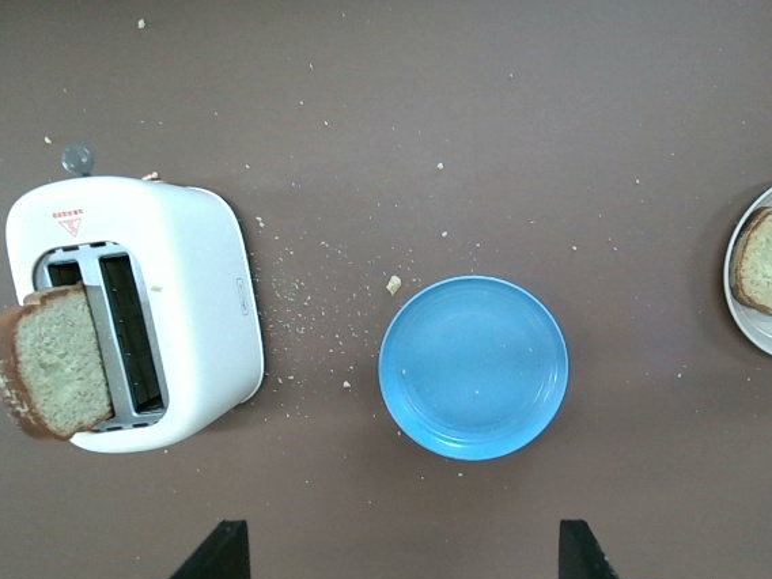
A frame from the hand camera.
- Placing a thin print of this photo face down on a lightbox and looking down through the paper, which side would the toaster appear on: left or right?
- Right.
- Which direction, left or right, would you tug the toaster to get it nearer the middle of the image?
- Right.
